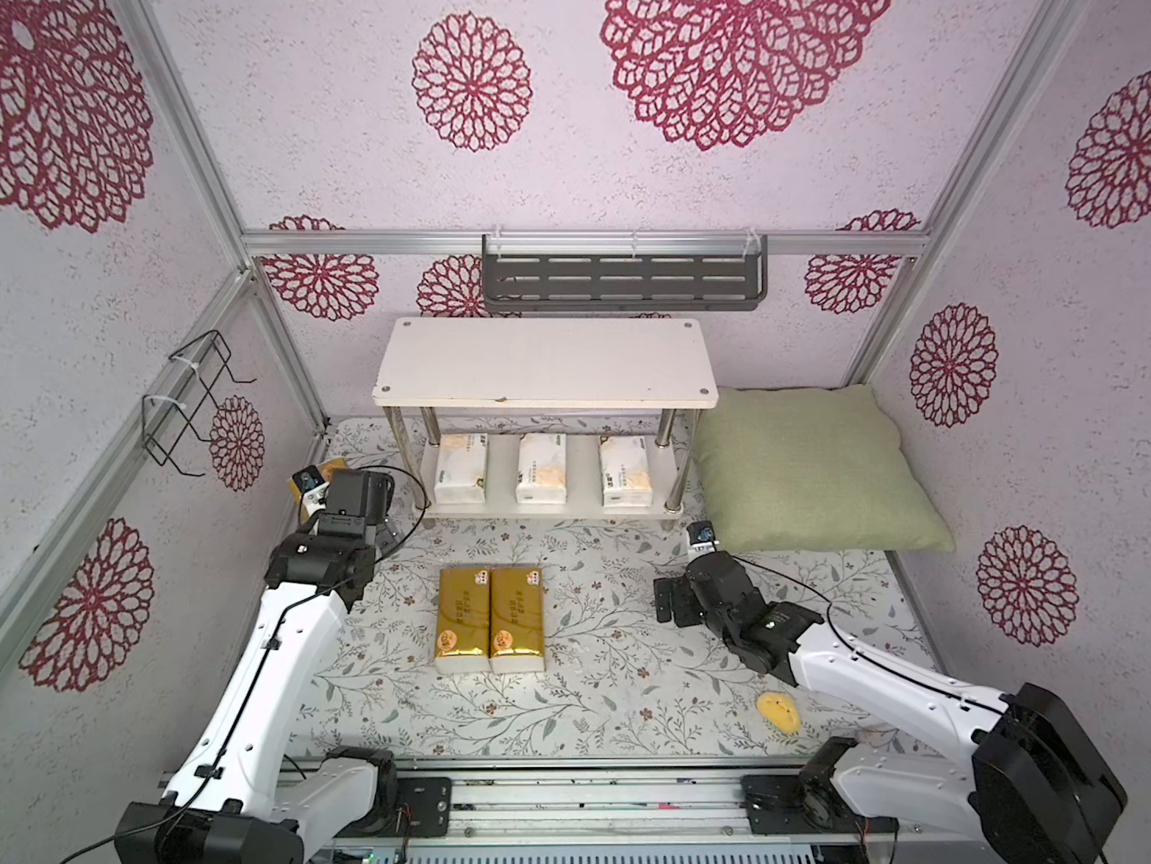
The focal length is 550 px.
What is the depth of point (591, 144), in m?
0.852
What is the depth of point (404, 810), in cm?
74.7
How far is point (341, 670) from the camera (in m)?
0.883
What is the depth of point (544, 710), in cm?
84.5
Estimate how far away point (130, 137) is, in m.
0.722
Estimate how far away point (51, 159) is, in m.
0.609
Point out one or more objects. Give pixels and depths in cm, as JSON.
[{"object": "yellow sponge", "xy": [781, 709], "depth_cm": 82.0}, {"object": "green cushion", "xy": [784, 470], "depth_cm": 98.2}, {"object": "white two-tier shelf", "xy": [513, 418], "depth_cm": 124.9}]
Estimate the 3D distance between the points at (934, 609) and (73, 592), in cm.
129.8
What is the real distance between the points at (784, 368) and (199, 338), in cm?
110.2
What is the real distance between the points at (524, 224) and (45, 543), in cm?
79.1
